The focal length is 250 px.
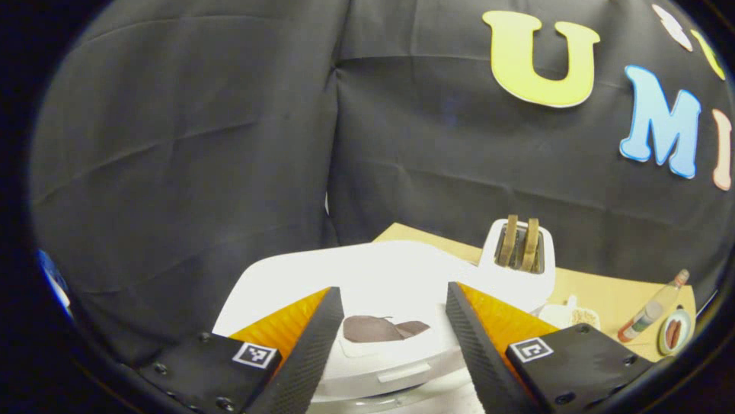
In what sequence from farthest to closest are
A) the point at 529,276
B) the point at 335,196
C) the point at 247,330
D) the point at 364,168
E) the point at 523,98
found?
the point at 335,196 > the point at 364,168 > the point at 523,98 > the point at 529,276 > the point at 247,330

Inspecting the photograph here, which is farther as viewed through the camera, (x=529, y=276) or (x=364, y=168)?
(x=364, y=168)

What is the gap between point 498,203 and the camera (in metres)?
0.65

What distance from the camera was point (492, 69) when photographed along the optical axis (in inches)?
19.66

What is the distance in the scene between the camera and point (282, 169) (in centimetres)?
74.5

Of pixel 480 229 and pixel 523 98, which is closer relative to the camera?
pixel 523 98

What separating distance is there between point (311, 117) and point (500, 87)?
59.7 cm

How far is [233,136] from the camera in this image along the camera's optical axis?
59.4 centimetres

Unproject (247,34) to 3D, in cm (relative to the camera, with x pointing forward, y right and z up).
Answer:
(46.7, -37.0, 54.7)

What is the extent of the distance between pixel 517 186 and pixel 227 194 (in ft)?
2.80

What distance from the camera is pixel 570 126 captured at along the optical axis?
442 mm

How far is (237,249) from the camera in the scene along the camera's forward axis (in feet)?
2.36

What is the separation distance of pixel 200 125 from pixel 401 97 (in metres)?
0.61

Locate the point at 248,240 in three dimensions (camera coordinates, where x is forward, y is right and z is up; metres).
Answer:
(0.741, -0.398, -0.134)

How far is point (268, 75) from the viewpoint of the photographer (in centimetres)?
58.0

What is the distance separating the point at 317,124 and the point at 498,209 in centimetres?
66.4

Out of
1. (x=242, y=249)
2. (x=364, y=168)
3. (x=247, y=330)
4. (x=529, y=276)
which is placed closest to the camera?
(x=247, y=330)

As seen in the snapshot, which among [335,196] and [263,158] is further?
[335,196]

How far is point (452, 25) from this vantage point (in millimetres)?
494

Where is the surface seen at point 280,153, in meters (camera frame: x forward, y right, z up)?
(0.717, -0.278, 0.185)

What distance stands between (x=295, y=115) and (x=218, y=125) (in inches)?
9.84

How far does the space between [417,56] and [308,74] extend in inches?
13.99

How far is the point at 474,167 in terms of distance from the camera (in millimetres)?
651
